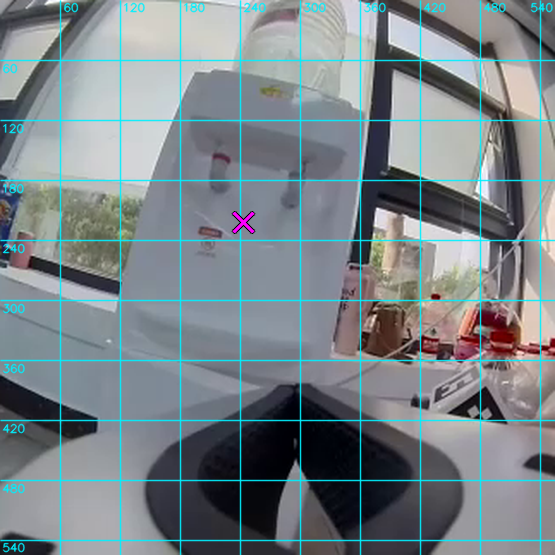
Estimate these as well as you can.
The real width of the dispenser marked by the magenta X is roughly 30 cm.
